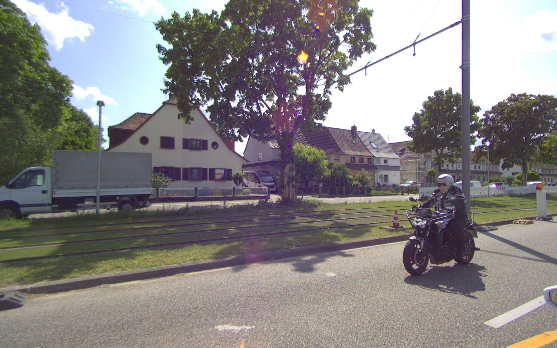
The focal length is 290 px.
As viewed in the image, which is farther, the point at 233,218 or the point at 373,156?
the point at 373,156

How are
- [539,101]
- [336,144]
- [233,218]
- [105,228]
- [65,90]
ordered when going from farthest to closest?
[336,144], [539,101], [65,90], [233,218], [105,228]

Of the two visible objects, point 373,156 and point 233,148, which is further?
point 373,156

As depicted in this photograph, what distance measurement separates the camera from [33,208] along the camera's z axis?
11.4 m

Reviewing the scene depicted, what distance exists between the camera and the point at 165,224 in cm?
970

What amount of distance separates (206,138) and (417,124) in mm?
20252

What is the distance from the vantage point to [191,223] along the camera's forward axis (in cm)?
996

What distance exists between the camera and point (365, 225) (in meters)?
9.40

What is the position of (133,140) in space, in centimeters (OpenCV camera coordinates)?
(-1323, -306, 2559)

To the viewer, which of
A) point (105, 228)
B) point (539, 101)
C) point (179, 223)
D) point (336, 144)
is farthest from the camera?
point (336, 144)

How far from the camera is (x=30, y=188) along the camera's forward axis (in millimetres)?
11402

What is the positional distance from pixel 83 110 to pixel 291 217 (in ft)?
136

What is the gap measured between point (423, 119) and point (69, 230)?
90.2 ft

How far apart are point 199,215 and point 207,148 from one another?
1788 cm

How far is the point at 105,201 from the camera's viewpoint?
12657 millimetres

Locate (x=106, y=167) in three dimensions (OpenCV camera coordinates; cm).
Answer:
(-774, -36, 1267)

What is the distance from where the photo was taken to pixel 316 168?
3502cm

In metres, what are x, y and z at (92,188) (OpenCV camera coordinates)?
(-8.14, 0.49, 12.39)

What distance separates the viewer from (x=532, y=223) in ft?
33.9

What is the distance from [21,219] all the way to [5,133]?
1317 centimetres

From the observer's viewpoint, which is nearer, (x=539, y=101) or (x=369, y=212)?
(x=369, y=212)

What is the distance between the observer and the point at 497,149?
3382 centimetres

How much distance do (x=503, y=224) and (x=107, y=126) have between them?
29.1 m
